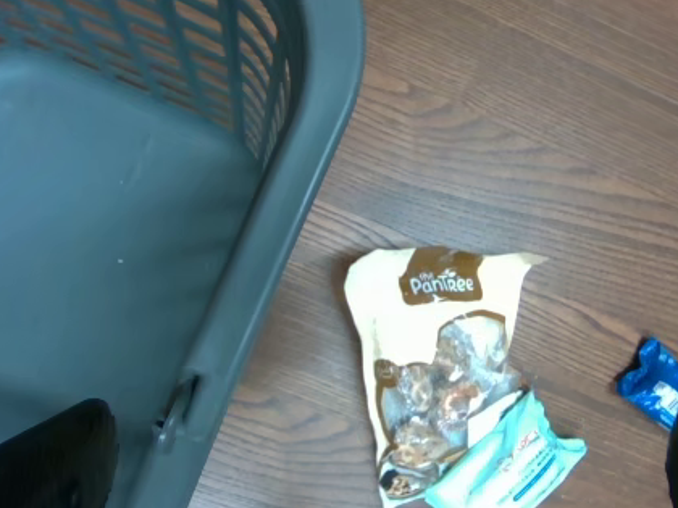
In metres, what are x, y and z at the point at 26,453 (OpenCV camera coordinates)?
(-0.044, 0.028, 0.078)

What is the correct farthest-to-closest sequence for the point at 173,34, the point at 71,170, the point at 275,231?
the point at 71,170 > the point at 173,34 > the point at 275,231

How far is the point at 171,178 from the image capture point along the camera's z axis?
40.7 centimetres

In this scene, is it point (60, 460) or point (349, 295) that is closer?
point (60, 460)

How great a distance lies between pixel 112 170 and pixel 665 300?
481 millimetres

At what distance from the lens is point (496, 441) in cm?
41.1

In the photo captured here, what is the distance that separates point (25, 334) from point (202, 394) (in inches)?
12.17

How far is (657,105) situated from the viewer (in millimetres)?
461

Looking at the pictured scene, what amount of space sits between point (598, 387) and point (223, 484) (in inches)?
12.84

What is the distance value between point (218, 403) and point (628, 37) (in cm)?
49.7

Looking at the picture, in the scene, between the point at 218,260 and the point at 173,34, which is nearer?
the point at 173,34

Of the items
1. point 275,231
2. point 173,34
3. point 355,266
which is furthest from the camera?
point 355,266

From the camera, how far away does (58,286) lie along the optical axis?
0.400 metres

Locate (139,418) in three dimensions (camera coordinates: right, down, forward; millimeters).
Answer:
(-145, 121, 400)

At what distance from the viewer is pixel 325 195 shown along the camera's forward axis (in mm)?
438

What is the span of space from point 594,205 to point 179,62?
35.9cm

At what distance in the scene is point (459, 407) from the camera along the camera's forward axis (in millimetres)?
413

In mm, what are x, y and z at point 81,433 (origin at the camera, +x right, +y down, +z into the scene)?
(-42, 29, 90)

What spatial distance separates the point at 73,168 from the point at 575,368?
43.7 centimetres

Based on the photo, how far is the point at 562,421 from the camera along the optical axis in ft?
1.453

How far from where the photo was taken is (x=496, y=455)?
40.7 centimetres

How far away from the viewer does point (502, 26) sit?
0.454 meters
